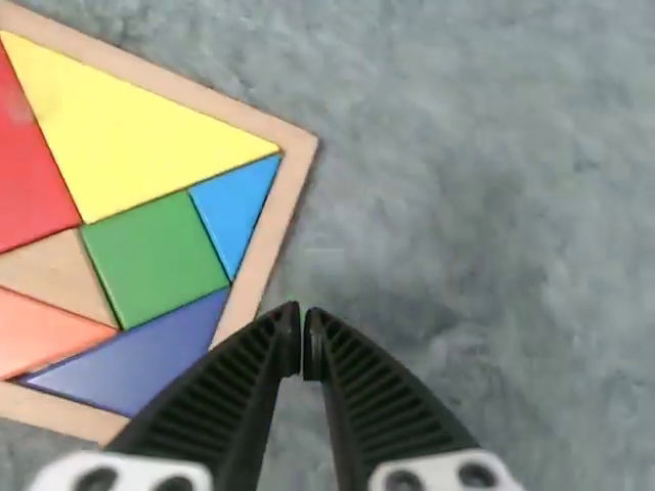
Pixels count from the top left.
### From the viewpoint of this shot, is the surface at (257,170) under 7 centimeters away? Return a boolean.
False

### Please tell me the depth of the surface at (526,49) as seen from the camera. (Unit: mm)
205 millimeters.

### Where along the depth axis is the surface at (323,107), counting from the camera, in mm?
182 millimeters.

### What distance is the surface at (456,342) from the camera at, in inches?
7.1 inches.

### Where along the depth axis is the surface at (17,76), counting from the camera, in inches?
6.0 inches.

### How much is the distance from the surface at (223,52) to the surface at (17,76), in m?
0.069 meters.

